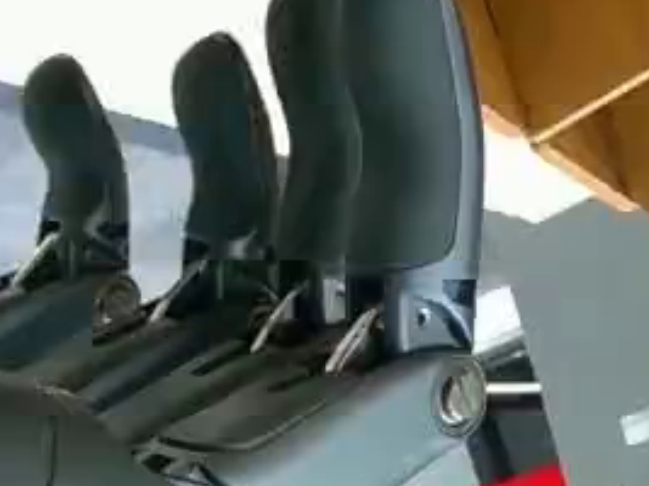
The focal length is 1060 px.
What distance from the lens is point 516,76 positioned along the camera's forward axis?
0.19m

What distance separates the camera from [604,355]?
1.05 metres

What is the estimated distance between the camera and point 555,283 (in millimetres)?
1092

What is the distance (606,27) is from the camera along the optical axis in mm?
180

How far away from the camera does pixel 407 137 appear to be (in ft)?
0.45
